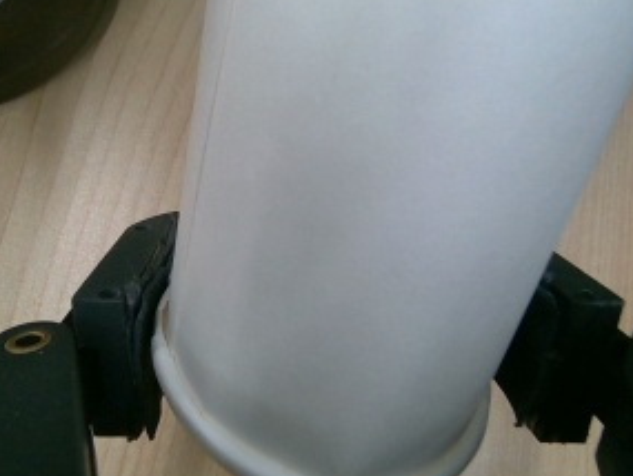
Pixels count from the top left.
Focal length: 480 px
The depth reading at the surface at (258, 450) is 3 in.
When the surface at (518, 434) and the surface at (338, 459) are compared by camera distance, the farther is the surface at (518, 434).
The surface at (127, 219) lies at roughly 6 in from the camera.
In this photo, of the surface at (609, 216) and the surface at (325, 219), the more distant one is the surface at (609, 216).
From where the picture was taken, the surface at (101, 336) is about 3 in away.
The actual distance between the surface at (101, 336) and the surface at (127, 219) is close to 3 in.
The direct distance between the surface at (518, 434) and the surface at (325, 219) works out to 5 in.
